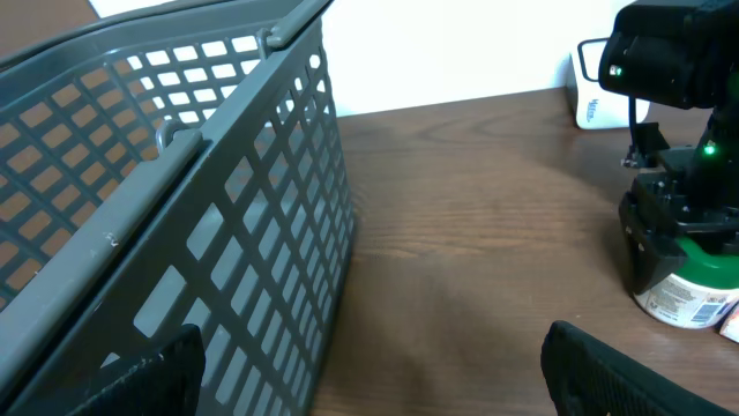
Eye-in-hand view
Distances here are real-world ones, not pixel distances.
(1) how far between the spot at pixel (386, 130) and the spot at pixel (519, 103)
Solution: 22.3 centimeters
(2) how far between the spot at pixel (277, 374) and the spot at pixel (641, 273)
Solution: 28.8 centimeters
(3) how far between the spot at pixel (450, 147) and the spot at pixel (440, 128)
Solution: 5.4 centimeters
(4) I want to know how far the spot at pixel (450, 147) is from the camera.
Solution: 56.6 centimeters
